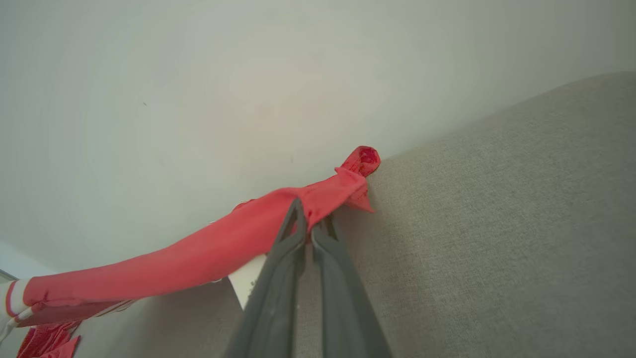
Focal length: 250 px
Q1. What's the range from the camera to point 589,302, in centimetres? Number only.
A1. 13.5

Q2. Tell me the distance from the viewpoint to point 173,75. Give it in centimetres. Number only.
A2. 43.8

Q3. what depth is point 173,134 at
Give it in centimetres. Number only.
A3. 50.6

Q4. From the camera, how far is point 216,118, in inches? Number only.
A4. 18.7

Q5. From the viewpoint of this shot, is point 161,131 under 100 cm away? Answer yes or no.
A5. Yes.

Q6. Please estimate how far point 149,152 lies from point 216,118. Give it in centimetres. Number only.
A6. 19.8

